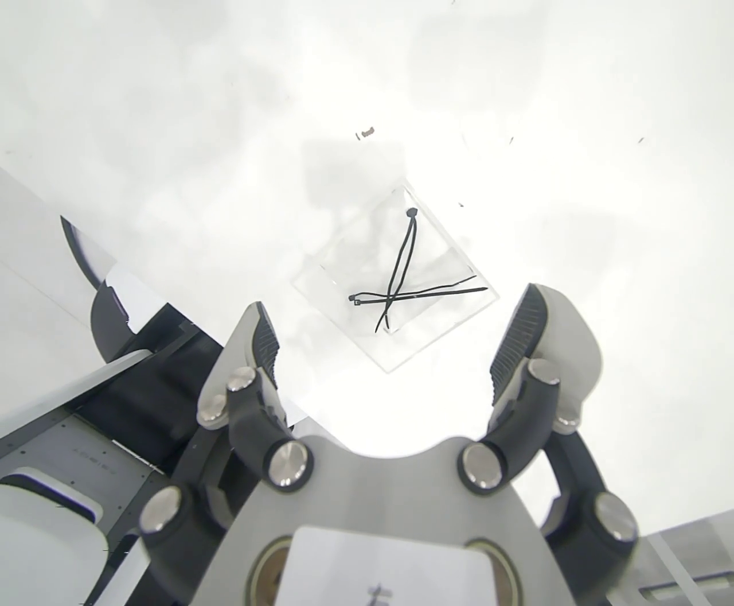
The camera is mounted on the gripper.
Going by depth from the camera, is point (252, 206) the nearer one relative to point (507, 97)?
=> No
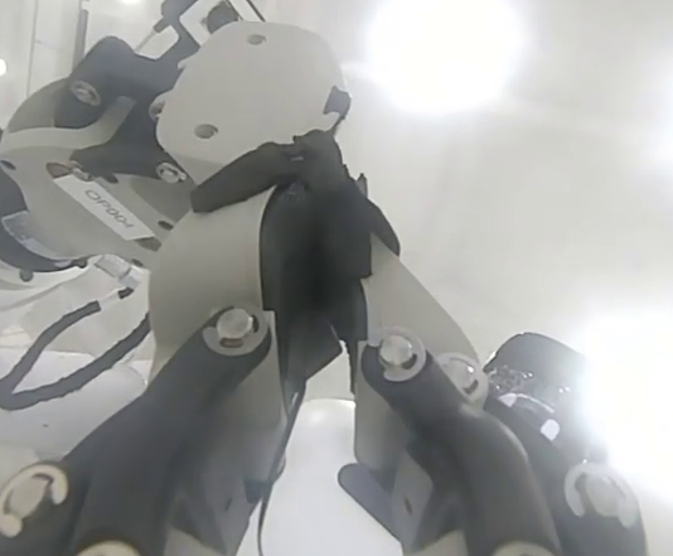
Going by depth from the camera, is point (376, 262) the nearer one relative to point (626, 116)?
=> Yes
